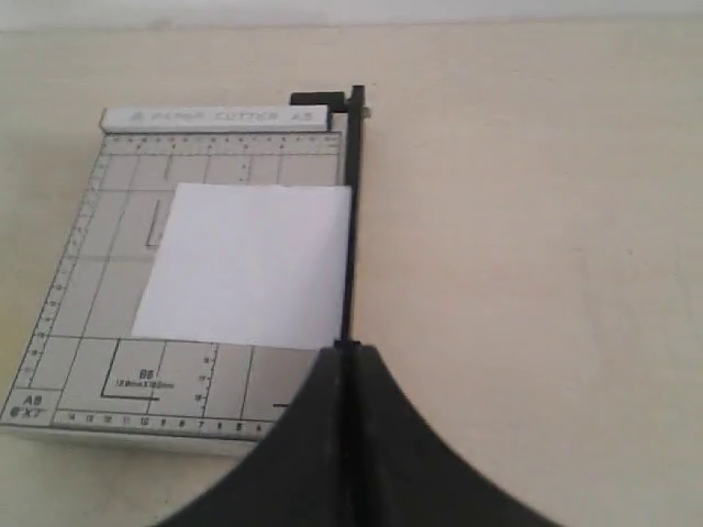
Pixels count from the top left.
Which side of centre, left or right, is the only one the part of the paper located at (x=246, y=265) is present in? Left
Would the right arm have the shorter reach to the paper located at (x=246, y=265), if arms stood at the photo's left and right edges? No
